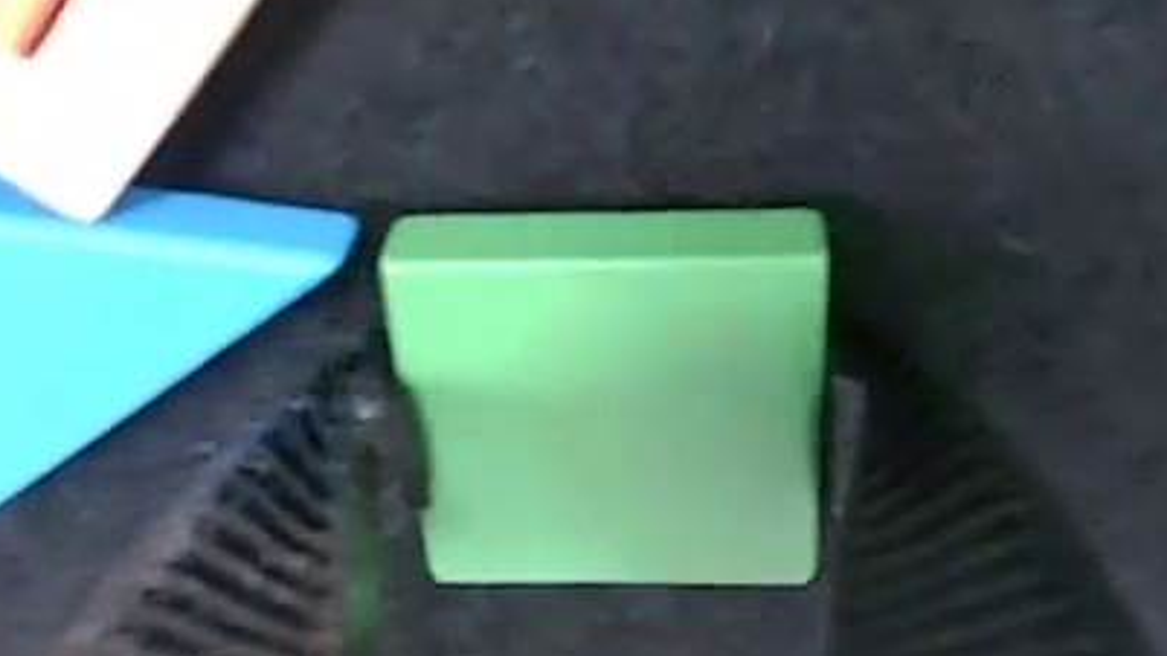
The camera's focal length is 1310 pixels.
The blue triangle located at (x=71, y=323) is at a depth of 10.8 cm.
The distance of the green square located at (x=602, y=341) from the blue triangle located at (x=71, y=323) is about 4.3 cm.
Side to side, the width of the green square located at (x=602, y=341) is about 3.5 cm.
